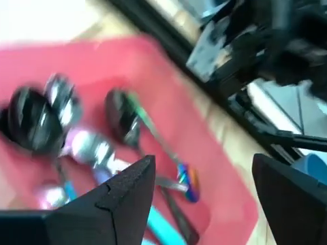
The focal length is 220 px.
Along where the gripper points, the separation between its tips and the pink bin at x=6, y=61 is seven centimetres.
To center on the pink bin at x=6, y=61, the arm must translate left.
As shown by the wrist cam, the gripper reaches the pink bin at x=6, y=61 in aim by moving up.
